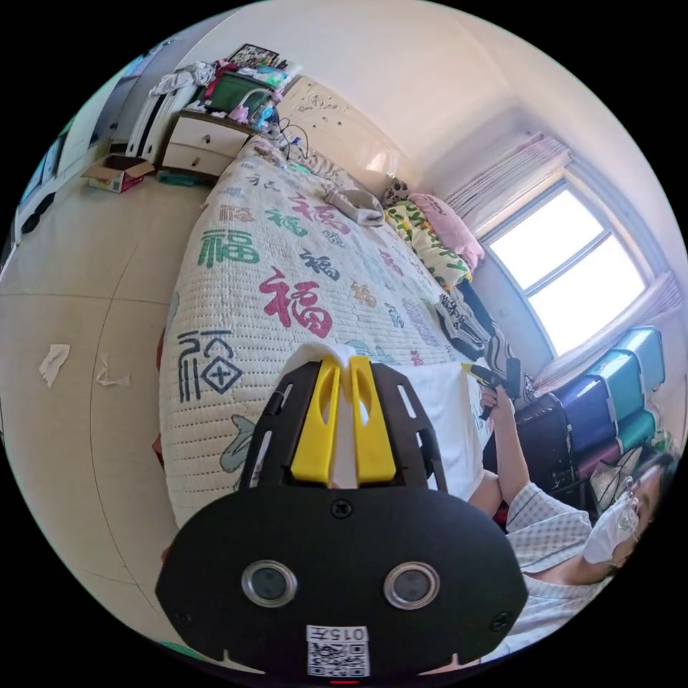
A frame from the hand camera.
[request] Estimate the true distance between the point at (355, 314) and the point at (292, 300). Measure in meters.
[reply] Approximately 0.13 m
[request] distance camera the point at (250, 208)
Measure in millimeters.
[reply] Approximately 335 mm
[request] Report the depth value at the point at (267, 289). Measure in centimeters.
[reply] Approximately 25 cm
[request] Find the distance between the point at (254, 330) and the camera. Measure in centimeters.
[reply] Approximately 21 cm
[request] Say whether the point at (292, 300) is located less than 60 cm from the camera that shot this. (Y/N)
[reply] Y
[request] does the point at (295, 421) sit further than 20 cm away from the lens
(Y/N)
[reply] N
